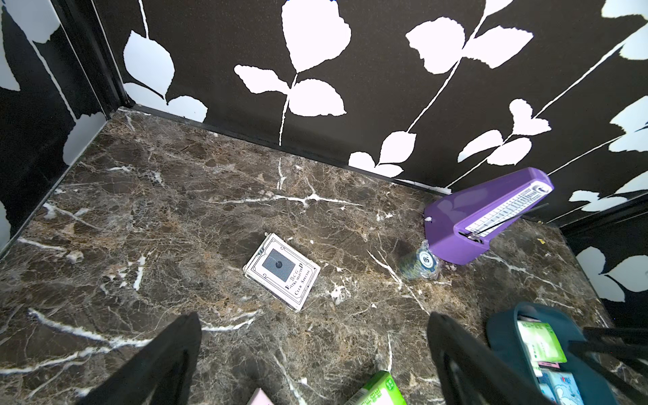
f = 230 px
Relative to the gripper, the white card box at (277, 266) is on the left.
For the fingertips to be even with the white card box at (277, 266), the arm must advance 7.2 inches.
